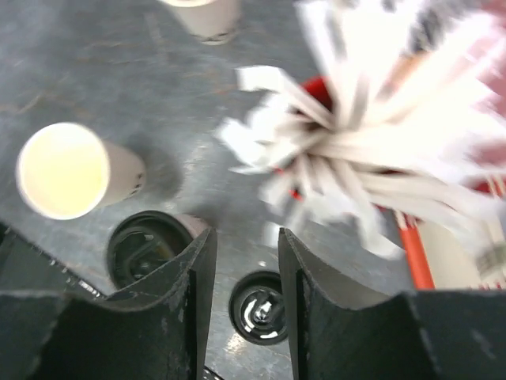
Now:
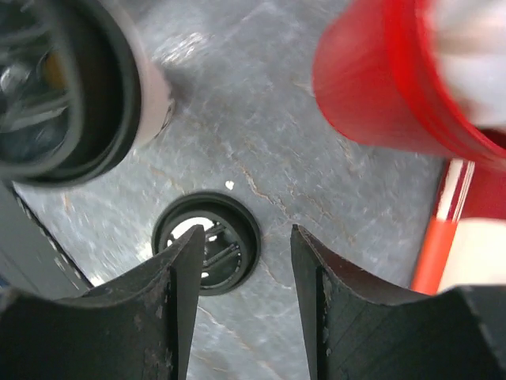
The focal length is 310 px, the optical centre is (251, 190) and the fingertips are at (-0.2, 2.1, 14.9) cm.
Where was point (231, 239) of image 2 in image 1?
[277, 298]
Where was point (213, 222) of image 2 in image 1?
[261, 291]
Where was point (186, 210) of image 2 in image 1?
[243, 290]
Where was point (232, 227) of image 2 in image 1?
[275, 290]
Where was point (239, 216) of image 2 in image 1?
[276, 281]
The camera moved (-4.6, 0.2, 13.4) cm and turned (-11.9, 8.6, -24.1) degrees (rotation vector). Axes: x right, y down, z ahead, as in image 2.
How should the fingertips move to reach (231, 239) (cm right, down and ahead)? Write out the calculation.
Match in image 1: (277, 298)
Lens distortion: small
Corrected for the turn = (277, 298) rotated by (11.9, -8.6, 24.1) degrees = (200, 224)
Disparity in x = 200 - 231 = -31 px
Pixels from centre = 200 - 251 = -51 px
Depth = (focal length * move right - pixels from centre * move ahead) / disparity = (310 * (-4.6) - (-51) * 13.4) / (-31) = (-1426 - (-683.4)) / (-31) = -742.6 / (-31) = 24.0 cm
Right of the camera = (x - centre x) * depth / focal length = (231 - 251) * 24.0 / 310 = -1.5 cm
Down from the camera = (y - centre y) * depth / focal length = (239 - 190) * 24.0 / 310 = 3.8 cm
From the fingertips = (right, down, depth) - fingertips = (-1.5, 3.8, 24.0) - (-0.2, 2.1, 14.9) = (-1.3, 1.7, 9.1) cm
Between the fingers? no
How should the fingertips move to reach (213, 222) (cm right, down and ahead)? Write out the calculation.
Match in image 1: (261, 291)
Lens distortion: small
Corrected for the turn = (261, 291) rotated by (11.9, -8.6, 24.1) degrees = (188, 212)
Disparity in x = 188 - 213 = -25 px
Pixels from centre = 188 - 251 = -63 px
Depth = (focal length * move right - pixels from centre * move ahead) / disparity = (310 * (-4.6) - (-63) * 13.4) / (-25) = (-1426 - (-844.2)) / (-25) = -581.8 / (-25) = 23.3 cm
Right of the camera = (x - centre x) * depth / focal length = (213 - 251) * 23.3 / 310 = -2.9 cm
Down from the camera = (y - centre y) * depth / focal length = (222 - 190) * 23.3 / 310 = 2.4 cm
From the fingertips = (right, down, depth) - fingertips = (-2.9, 2.4, 23.3) - (-0.2, 2.1, 14.9) = (-2.7, 0.3, 8.4) cm
Between the fingers? no
